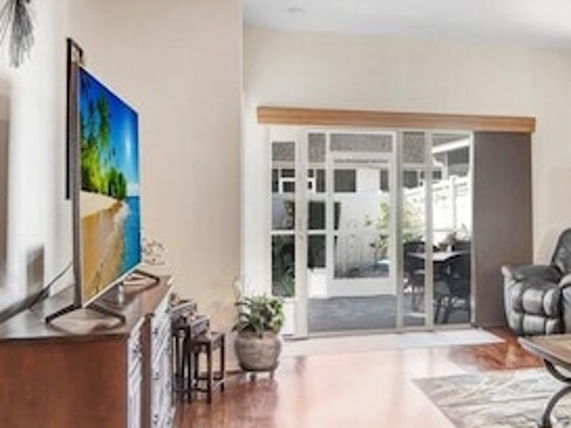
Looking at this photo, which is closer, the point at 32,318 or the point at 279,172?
the point at 32,318

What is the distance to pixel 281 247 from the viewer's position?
6201 millimetres

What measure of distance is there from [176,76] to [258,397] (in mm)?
2290

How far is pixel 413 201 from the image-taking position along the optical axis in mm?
6335

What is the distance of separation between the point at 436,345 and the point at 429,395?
4.85 ft

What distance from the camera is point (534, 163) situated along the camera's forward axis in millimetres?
6406

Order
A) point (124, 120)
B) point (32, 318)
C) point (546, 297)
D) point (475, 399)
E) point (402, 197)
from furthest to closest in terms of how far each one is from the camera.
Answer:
point (402, 197)
point (546, 297)
point (475, 399)
point (124, 120)
point (32, 318)

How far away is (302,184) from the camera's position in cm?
618

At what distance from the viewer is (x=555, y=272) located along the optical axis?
5.84 meters

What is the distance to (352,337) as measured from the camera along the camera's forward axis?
20.3 feet

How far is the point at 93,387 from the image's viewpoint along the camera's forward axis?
240 cm

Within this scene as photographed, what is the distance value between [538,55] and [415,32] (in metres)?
1.39

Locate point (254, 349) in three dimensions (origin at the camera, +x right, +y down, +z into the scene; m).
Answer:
(-0.18, 0.94, 4.90)

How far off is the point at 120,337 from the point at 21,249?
1069mm

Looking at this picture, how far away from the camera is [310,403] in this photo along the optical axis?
4256 millimetres

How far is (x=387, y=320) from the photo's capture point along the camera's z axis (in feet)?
21.0

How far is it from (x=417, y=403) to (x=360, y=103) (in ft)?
9.99

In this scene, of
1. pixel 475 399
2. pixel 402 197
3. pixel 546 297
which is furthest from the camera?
pixel 402 197

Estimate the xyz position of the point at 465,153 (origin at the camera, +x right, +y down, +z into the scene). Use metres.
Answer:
(1.77, -0.59, 6.42)

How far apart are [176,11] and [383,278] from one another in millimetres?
2962

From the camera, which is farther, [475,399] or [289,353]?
[289,353]

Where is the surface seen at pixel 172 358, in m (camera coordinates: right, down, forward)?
(-0.61, 0.83, 4.20)

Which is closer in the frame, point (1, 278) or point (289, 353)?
point (1, 278)
